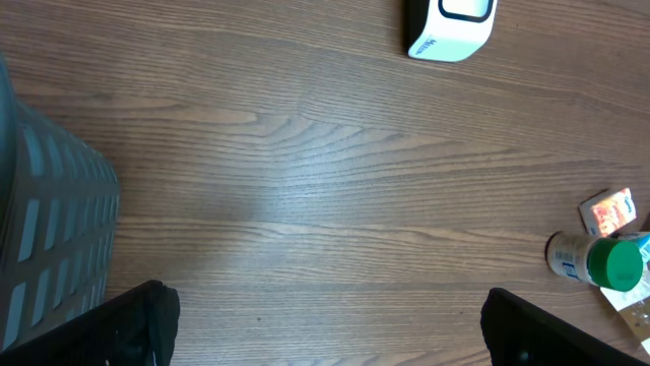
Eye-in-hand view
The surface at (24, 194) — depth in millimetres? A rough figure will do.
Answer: 134mm
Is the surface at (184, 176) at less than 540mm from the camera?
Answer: yes
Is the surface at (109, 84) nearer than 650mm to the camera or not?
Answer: yes
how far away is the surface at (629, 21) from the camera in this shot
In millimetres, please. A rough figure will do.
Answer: 541mm
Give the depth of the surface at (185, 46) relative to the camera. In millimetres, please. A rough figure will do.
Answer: 355mm
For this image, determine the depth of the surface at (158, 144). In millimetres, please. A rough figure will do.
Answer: 347mm
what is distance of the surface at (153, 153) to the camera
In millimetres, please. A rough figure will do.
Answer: 346mm
